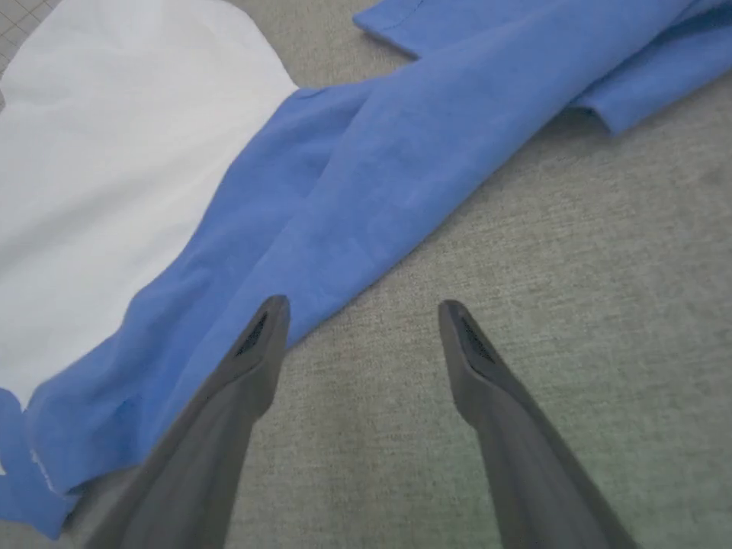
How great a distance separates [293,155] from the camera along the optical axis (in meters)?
0.16

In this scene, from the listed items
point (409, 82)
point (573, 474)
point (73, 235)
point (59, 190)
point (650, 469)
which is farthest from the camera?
point (59, 190)

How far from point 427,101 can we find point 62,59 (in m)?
0.35

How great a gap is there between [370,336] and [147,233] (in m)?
0.12

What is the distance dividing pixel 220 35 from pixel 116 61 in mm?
116

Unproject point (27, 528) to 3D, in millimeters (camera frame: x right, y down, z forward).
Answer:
(-132, 100, 134)

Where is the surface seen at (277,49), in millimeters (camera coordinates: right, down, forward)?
(-47, -121, 197)

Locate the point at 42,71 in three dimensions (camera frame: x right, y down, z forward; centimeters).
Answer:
(-28.3, -17.8, 30.3)

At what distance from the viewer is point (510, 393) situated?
80mm

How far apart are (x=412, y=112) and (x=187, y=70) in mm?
169

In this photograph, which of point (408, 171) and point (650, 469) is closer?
point (650, 469)

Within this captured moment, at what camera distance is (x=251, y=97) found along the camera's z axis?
18.5 cm

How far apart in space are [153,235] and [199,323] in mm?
56

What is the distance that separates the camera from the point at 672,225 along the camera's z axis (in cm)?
10.7

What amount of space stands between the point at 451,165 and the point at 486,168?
0.01 meters

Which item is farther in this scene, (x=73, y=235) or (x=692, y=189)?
(x=73, y=235)

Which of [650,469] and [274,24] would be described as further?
[274,24]

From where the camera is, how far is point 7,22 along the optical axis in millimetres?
712

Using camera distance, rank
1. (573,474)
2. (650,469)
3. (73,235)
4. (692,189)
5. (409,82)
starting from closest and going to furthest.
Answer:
(573,474), (650,469), (692,189), (409,82), (73,235)

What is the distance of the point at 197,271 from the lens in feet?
0.48

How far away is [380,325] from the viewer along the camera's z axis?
122 millimetres

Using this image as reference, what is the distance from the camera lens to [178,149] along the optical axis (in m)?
0.19

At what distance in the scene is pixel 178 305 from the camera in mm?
144
